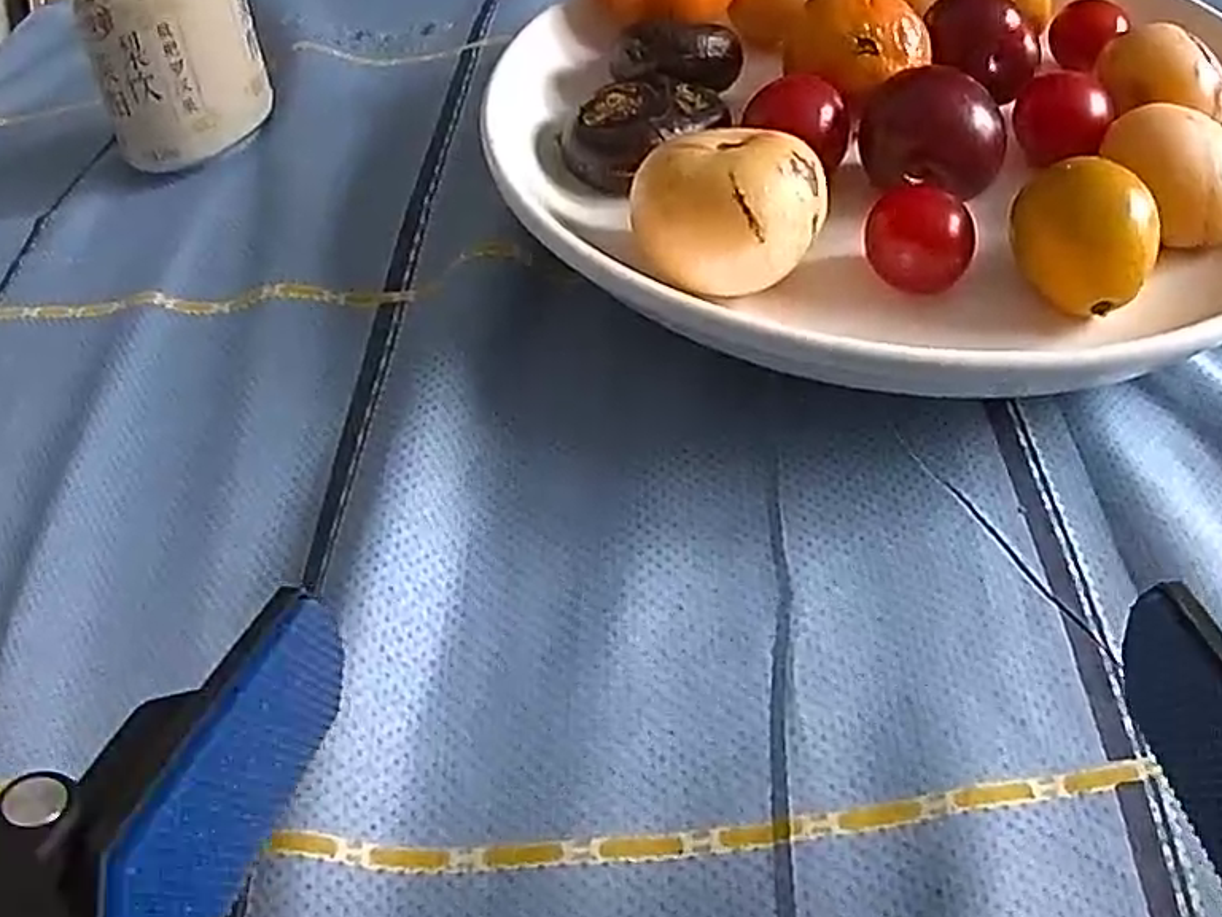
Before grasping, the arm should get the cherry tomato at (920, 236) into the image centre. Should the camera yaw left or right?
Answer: right
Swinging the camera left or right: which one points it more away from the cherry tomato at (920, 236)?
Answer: left
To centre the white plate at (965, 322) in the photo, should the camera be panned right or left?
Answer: right
